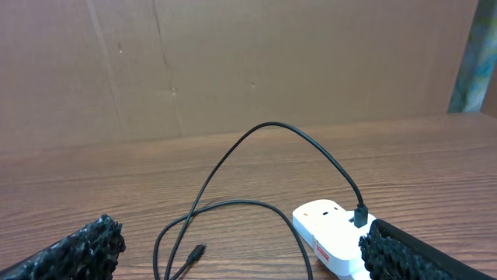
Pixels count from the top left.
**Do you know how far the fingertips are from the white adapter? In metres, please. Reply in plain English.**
0.218 meters, roughly.

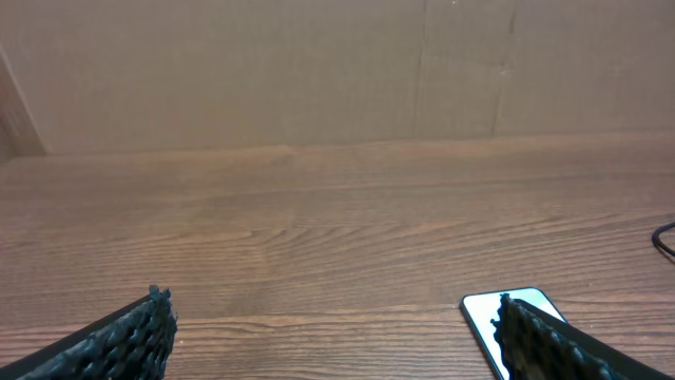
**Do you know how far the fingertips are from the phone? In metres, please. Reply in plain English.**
0.241 meters, roughly.

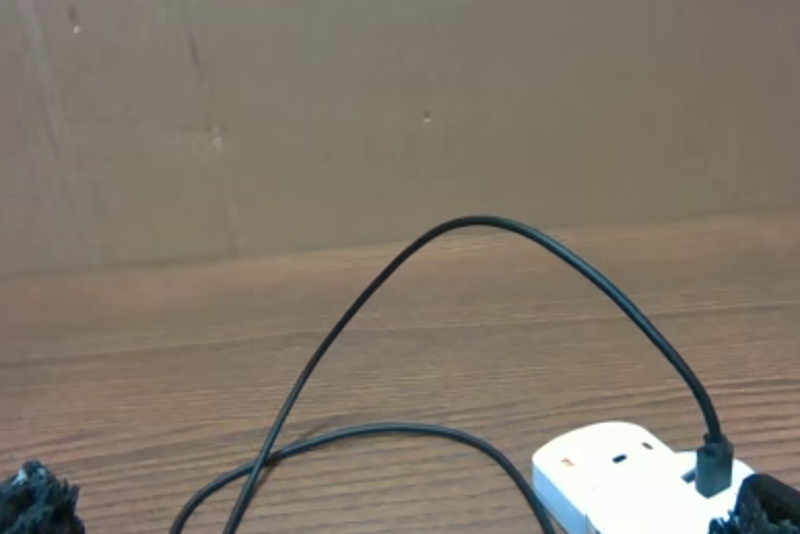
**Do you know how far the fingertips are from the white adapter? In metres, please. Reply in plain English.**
0.220 meters, roughly.

